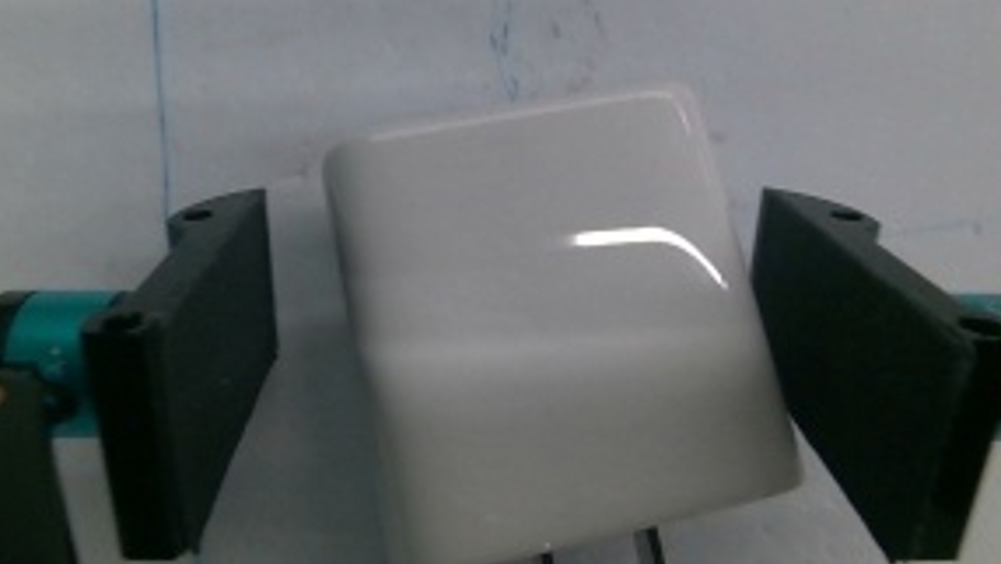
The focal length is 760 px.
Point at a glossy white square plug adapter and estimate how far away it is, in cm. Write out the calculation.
Pixel: (561, 331)
Opposite edges: (514, 109), (599, 535)
Size in the image = sqrt((599 - 514)^2 + (535 - 109)^2) = 434 px
Actual size ≈ 4.8 cm
Distance from the camera = focal length * actual size / size in the image = 760 * 4.8 / 434 = 8.4 cm
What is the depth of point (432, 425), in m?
0.080
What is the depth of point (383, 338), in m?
0.082
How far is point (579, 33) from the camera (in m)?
0.121
